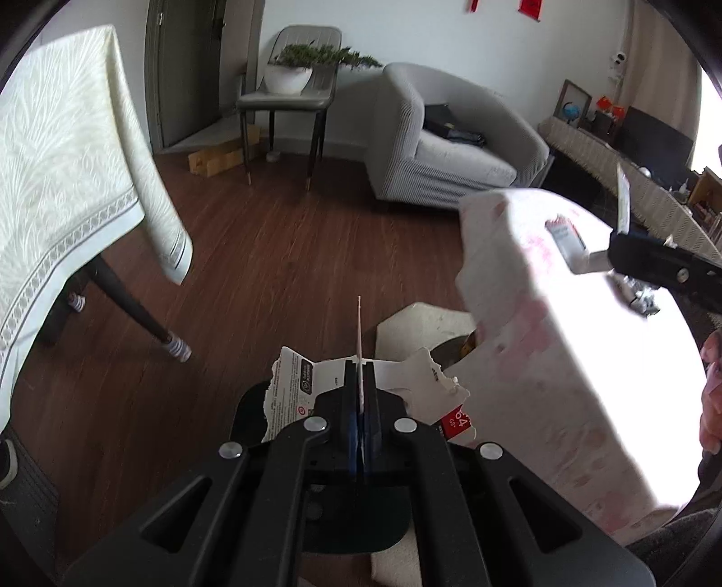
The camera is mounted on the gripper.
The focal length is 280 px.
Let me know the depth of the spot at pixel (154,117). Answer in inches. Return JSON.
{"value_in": 48.8}
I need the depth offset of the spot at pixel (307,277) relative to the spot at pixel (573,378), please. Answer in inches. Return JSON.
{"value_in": 28.4}
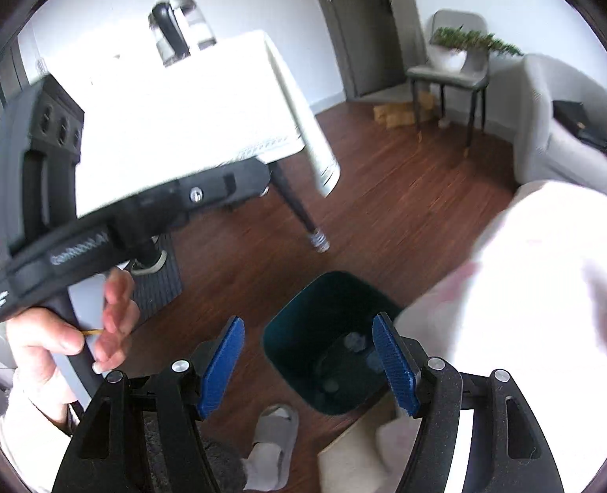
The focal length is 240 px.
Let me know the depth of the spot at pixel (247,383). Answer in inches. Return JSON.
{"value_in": 25.0}
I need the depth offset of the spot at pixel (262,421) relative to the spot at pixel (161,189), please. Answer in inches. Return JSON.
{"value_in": 16.9}
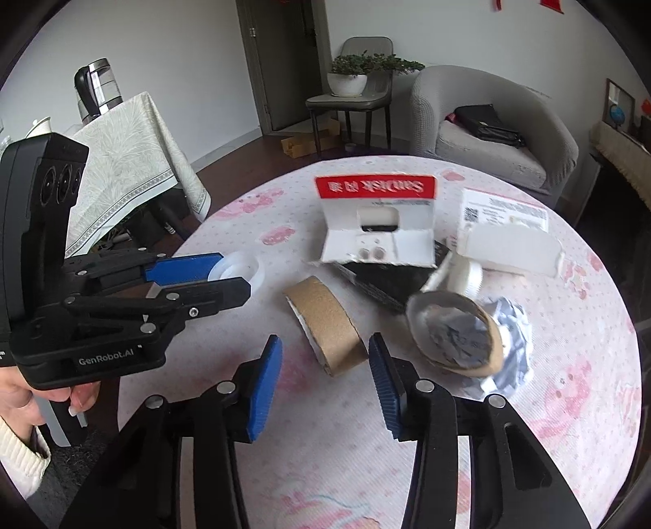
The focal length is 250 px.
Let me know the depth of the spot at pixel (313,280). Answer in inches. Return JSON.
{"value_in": 5.5}
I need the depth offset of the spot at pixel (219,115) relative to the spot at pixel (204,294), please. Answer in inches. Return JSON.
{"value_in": 61.1}
